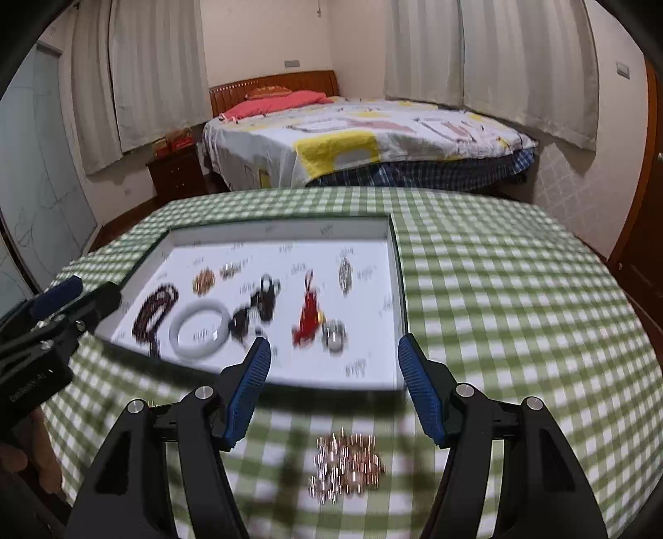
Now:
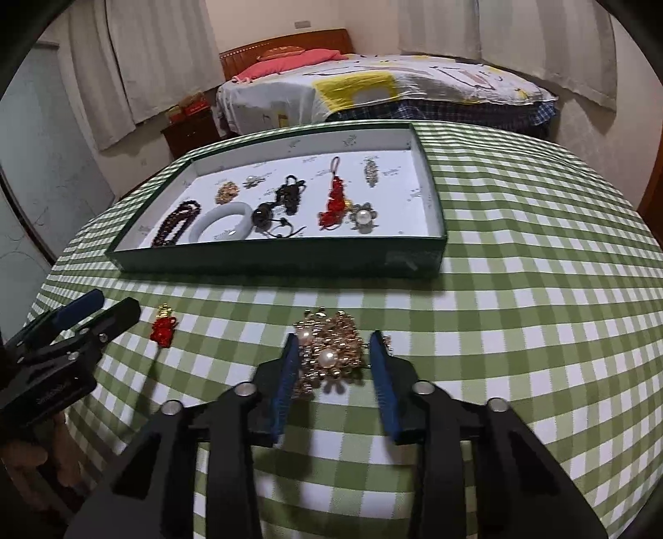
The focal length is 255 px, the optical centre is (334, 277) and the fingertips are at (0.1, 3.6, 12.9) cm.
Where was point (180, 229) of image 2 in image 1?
[159, 318]
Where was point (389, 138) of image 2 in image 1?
[366, 229]
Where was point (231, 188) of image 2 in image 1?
[208, 276]
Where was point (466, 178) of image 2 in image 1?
[440, 277]
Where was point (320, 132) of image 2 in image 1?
[297, 219]
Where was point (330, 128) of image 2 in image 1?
[307, 214]
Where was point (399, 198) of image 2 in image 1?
[371, 311]
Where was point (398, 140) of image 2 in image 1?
[375, 231]
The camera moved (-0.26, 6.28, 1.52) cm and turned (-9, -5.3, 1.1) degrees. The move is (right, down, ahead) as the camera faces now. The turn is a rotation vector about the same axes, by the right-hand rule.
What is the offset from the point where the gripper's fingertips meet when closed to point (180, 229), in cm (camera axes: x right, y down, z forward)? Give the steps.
Same point in image 1: (159, 318)
Lens distortion: too large to triangulate
Depth ≈ 24.0 cm
Right of the camera ≈ -17.1 cm
Down from the camera ≈ -5.3 cm
Offset = (right, down, depth) - fingertips = (-17.1, -5.3, 24.0) - (0.1, 3.6, 12.9) = (-17.2, -8.9, 11.1) cm
Is that point where the fingertips would close? no
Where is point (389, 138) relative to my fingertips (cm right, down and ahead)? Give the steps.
Same point in image 1: (366, 229)
Lens distortion: too large to triangulate
Depth ≈ 27.3 cm
Right of the camera ≈ 6.7 cm
Down from the camera ≈ -17.0 cm
Offset = (right, down, depth) - fingertips = (6.7, -17.0, 27.3) - (0.1, 3.6, 12.9) = (6.6, -20.6, 14.4) cm
Is that point where the fingertips would close? no
